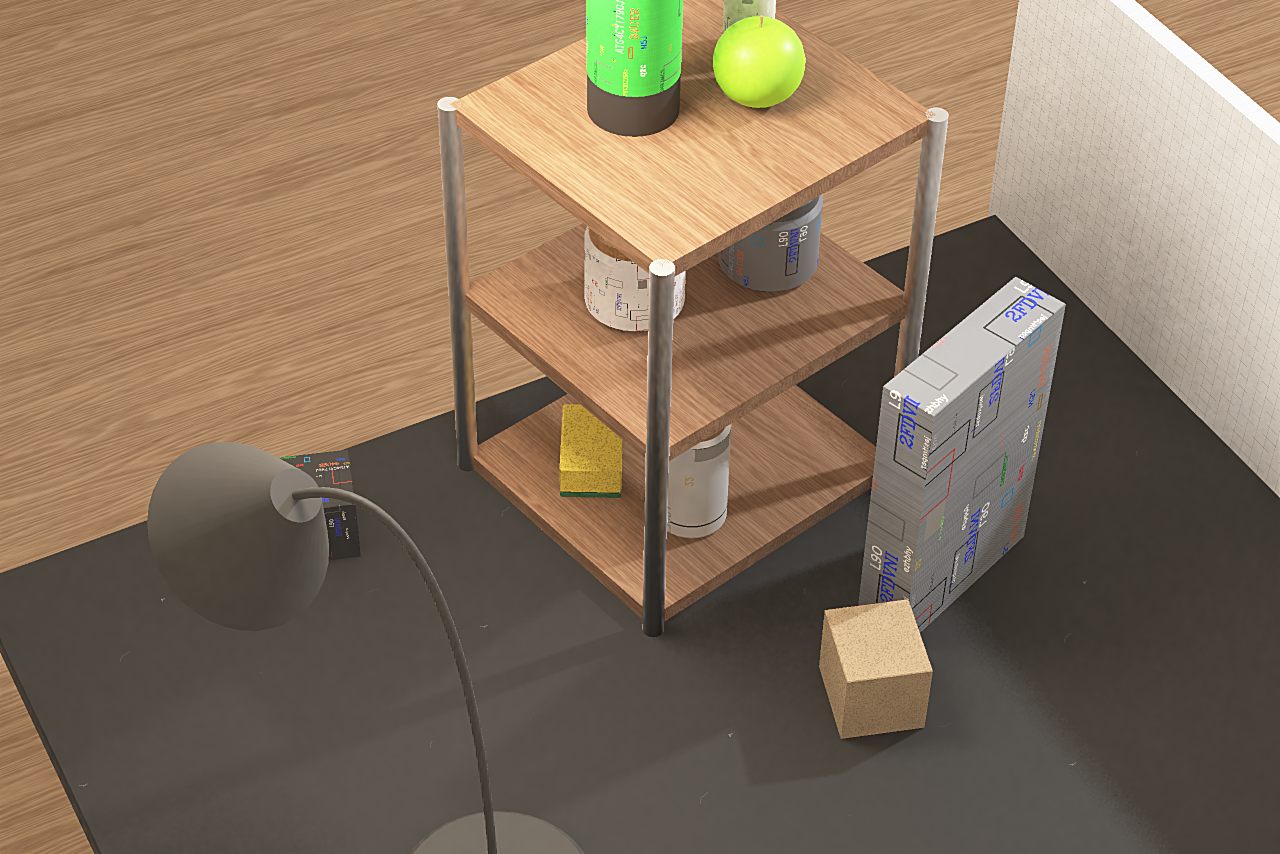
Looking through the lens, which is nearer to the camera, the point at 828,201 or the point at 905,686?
the point at 905,686

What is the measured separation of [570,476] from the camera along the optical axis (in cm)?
222.2

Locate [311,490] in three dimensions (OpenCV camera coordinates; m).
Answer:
(-0.229, 0.044, 1.704)

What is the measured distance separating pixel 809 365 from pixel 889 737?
1.057ft

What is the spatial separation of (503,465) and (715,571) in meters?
0.23

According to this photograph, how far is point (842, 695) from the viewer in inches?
80.30

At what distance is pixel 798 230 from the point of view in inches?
82.44

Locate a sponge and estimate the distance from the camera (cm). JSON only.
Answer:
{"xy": [589, 456], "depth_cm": 222.8}

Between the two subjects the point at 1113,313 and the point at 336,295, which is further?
the point at 336,295

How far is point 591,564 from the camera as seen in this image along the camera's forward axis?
2189 mm

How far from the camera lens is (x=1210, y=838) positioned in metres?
2.00

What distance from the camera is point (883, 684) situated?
2.03m

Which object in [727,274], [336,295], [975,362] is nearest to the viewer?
[975,362]

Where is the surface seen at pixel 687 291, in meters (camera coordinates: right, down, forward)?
(0.042, -0.119, 2.143)

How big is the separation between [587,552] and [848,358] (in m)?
0.38

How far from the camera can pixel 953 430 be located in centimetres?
198.4

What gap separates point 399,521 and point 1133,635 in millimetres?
667

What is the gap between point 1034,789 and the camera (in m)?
2.03
